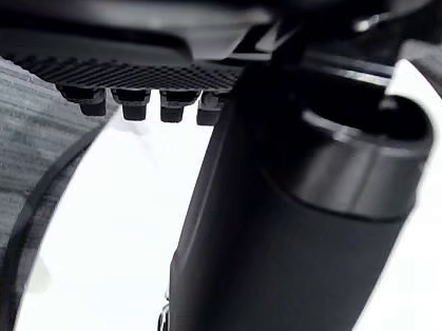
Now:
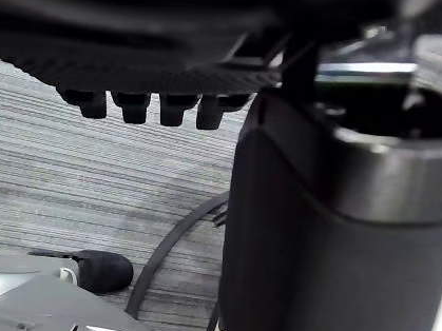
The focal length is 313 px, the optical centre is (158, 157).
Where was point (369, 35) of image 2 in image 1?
moved
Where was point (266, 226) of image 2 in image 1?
on the gripper
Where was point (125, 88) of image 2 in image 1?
on the gripper
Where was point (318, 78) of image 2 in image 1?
moved
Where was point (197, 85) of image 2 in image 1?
on the gripper
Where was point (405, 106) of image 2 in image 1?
on the gripper
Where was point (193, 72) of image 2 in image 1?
on the gripper
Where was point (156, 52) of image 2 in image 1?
on the gripper
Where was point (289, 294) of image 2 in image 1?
on the gripper
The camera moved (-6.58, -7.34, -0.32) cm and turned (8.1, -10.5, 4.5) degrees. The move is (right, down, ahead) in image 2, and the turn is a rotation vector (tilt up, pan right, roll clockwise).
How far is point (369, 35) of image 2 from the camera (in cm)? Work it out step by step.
In image 1: it moved, so can't triangulate
Depth ≈ 5.3 cm
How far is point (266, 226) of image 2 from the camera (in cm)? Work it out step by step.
In image 1: it moves with the camera, so can't triangulate
Depth ≈ 5.7 cm
